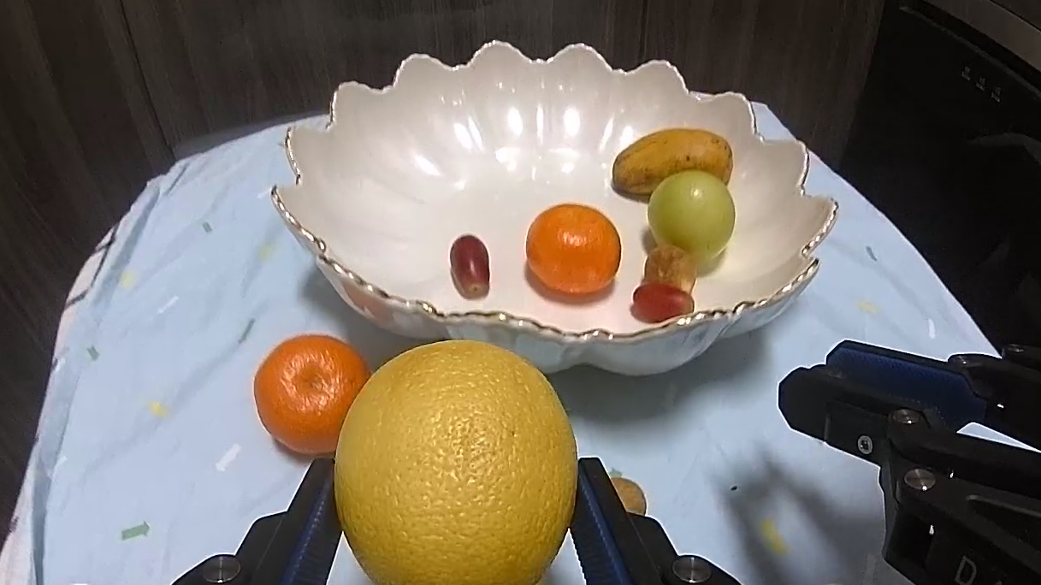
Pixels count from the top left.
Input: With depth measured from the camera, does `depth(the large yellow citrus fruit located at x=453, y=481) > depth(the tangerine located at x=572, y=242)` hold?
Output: no
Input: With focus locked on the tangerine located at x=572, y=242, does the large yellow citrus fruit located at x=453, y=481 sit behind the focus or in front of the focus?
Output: in front of the focus
